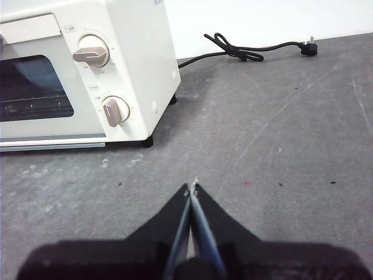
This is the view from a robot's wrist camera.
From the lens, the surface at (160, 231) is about 8.4 centimeters away.
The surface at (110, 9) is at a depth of 28.1 centimeters.
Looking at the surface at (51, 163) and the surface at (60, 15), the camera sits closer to the surface at (60, 15).
